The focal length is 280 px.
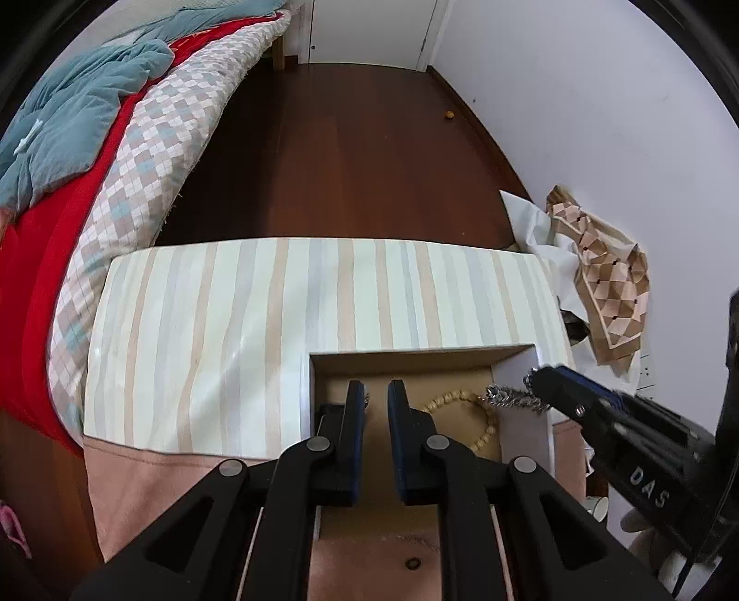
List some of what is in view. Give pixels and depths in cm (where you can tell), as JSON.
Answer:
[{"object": "pink cloth", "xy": [153, 490]}, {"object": "bed", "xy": [83, 152]}, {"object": "dark wooden floor", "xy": [351, 152], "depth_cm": 100.3}, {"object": "cardboard box", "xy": [416, 358], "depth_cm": 20.2}, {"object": "striped tabletop", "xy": [208, 347], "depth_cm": 22.5}]

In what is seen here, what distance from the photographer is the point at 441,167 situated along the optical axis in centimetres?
105.2

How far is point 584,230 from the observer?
64.1 centimetres

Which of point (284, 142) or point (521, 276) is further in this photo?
point (284, 142)

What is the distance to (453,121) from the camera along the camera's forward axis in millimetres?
1250

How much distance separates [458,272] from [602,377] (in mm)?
627

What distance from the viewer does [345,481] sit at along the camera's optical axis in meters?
0.06

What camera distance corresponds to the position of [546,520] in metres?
0.04

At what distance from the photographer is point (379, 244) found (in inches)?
11.62

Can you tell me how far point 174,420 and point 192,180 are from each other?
102.9 cm

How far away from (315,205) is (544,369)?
2.875 feet

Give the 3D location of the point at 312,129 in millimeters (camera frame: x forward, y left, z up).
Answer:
(1035, 260, 809)

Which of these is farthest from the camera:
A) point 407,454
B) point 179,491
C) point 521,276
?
point 521,276

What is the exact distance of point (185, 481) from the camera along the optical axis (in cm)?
17.4

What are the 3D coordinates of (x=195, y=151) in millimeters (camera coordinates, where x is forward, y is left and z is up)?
(365, 309, 284)

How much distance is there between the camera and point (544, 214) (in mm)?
710

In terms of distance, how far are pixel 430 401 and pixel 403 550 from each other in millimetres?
145
